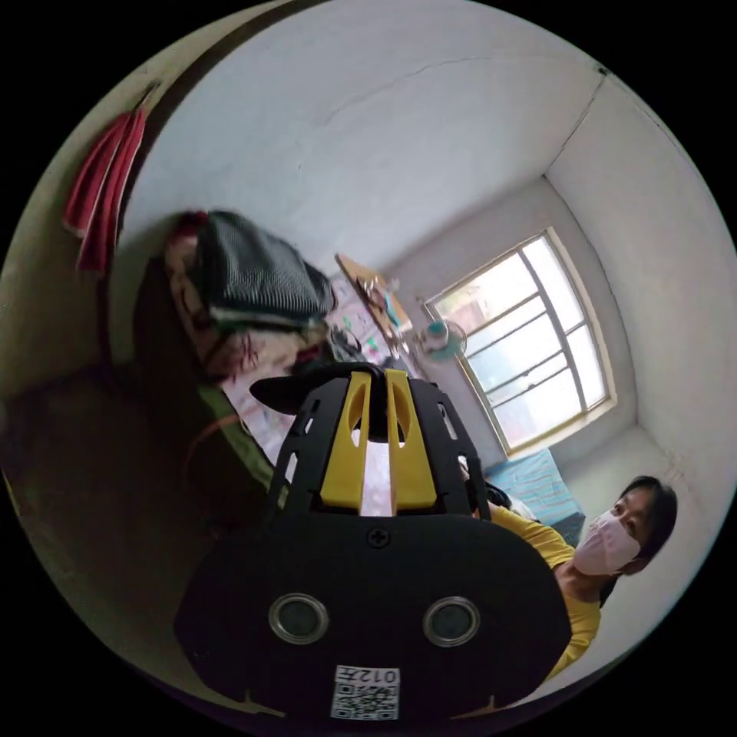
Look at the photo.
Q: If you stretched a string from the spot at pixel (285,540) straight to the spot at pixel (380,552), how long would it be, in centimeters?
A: around 2.5 centimeters
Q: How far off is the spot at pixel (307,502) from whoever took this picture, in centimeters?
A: around 6.0 centimeters
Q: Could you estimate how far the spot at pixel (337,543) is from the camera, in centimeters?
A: around 4.5 centimeters
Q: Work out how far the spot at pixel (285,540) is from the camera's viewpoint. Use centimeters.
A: around 4.4 centimeters
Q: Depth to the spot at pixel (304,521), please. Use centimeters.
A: around 4.9 centimeters
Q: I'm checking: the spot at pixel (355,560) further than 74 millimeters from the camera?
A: no
